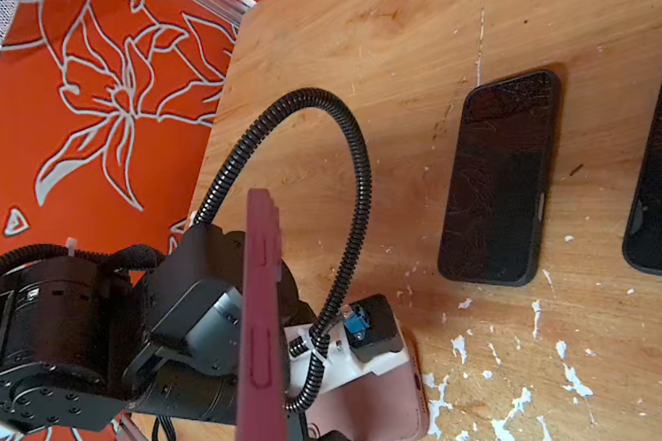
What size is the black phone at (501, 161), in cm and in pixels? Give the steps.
Actual span ~ 15.0 cm
Opposite edges: (484, 283), (514, 76)
Apparent span = sqrt((514 - 484)**2 + (283 - 76)**2) = 209 px
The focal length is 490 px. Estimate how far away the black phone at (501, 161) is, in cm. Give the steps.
Distance = focal length * actual span / apparent span = 490 * 15.0 / 209 = 35.2 cm
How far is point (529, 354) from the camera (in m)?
0.32
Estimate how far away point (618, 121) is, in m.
0.31
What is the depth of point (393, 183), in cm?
46.5
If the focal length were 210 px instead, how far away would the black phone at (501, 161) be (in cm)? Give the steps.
Distance = focal length * actual span / apparent span = 210 * 15.0 / 209 = 15.1 cm
